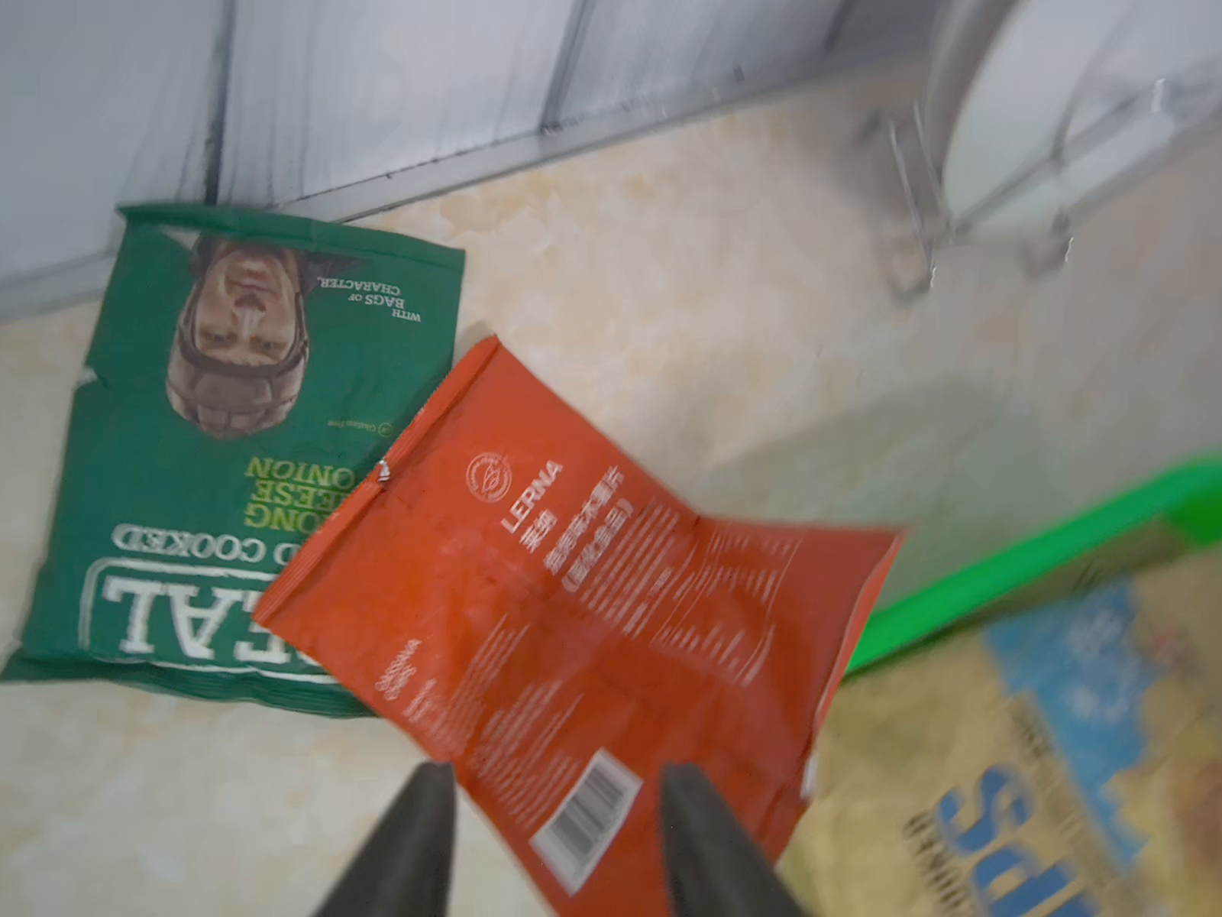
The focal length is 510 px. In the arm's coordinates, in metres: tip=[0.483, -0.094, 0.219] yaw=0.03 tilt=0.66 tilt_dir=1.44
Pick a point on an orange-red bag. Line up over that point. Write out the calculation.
Orange-red bag: pixel (491, 536)
Going straight down, the gripper lands at: (496, 646)
Gap right in the image ≈ -0.004 m
Gap up in the image ≈ 0.055 m
Image right, in the arm's axes = (cos(yaw), sin(yaw)) = (cos(0.03), sin(0.03)) = (1.000, 0.030)
Image up, in the arm's axes = (-sin(yaw), cos(yaw)) = (-0.030, 1.000)
Move = gap right · image right + gap up · image up = -0.004 · (1.000, 0.030) + 0.055 · (-0.030, 1.000) = (-0.006, 0.055) m
New position = tip + move = (0.483, -0.094) + (-0.006, 0.055) = (0.477, -0.039) m
Length of the move = √((-0.006)² + 0.055²) = 0.055 m
Lined up before the move (within 0.02 m)? 0.055 ≥ 0.02, so no
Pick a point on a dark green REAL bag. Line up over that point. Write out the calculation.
Dark green REAL bag: pixel (273, 351)
Going straight down, the gripper lands at: (496, 646)
Gap right in the image ≈ -0.129 m
Gap up in the image ≈ 0.151 m
Image right, in the arm's axes = (cos(yaw), sin(yaw)) = (cos(0.03), sin(0.03)) = (1.000, 0.030)
Image up, in the arm's axes = (-sin(yaw), cos(yaw)) = (-0.030, 1.000)
Move = gap right · image right + gap up · image up = -0.129 · (1.000, 0.030) + 0.151 · (-0.030, 1.000) = (-0.134, 0.147) m
New position = tip + move = (0.483, -0.094) + (-0.134, 0.147) = (0.349, 0.053) m
Length of the move = √((-0.134)² + 0.147²) = 0.199 m
Lined up before the move (within 0.02 m)? 0.199 ≥ 0.02, so no
